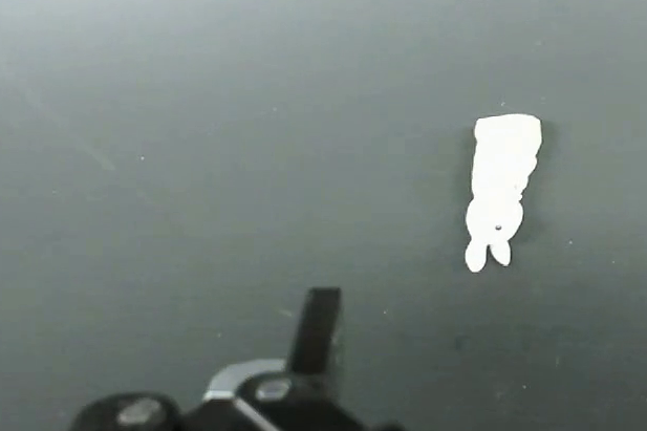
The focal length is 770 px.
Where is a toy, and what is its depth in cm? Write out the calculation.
Position in the image: (505, 162)
Edges: (495, 260), (510, 114)
Apparent size = √((510 − 495)² + (260 − 114)²) = 147 px
Actual size ≈ 9.4 cm
Distance = focal length × actual size / apparent size = 770 × 9.4 / 147 = 49.2 cm
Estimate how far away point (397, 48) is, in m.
0.471
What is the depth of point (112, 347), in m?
0.552
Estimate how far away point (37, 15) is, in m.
0.494
